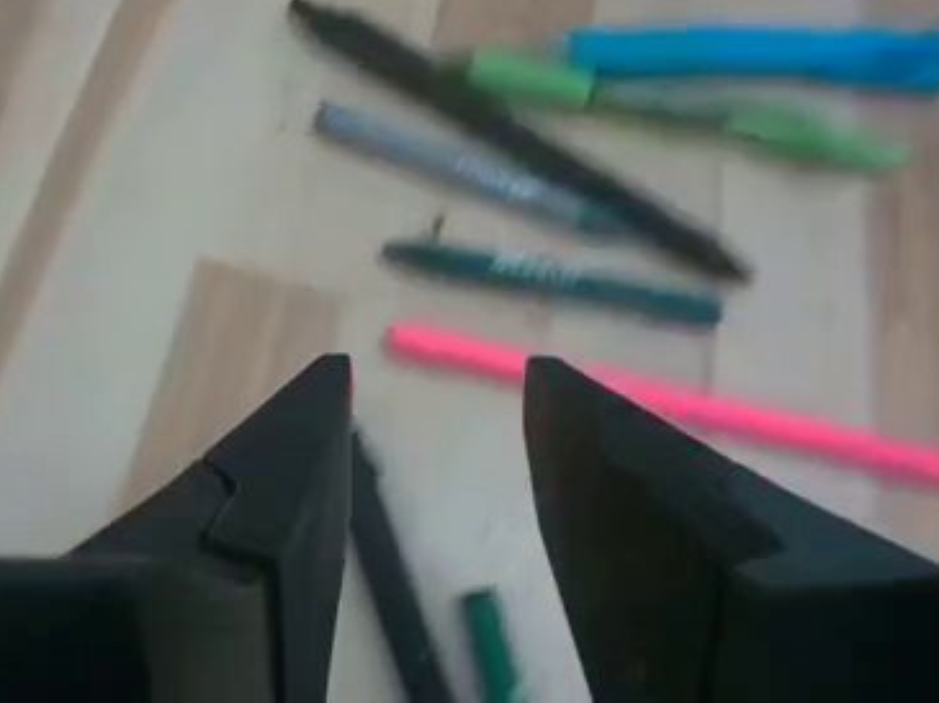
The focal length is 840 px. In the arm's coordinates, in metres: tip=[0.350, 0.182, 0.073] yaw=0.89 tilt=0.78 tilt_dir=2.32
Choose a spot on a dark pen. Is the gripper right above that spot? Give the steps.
Dark pen: pixel (389, 560)
Where the gripper would land: (352, 485)
Offset right in the picture ≈ 0.008 m
Offset up in the picture ≈ -0.017 m
Picture right, in the arm's axes = (cos(yaw), sin(yaw)) = (cos(0.89), sin(0.89)) = (0.629, 0.777)
Picture up, in the arm's axes = (-sin(yaw), cos(yaw)) = (-0.777, 0.629)
Move = offset right × picture right + offset up × picture up = 0.008 × (0.629, 0.777) + (-0.017) × (-0.777, 0.629) = (0.018, -0.004) m
Target = tip + move = (0.350, 0.182) + (0.018, -0.004) = (0.368, 0.178) m
Distance to move = √(0.018² + (-0.004)²) = 0.018 m
Lined up (within 0.02 m)? 0.018 < 0.02, so yes
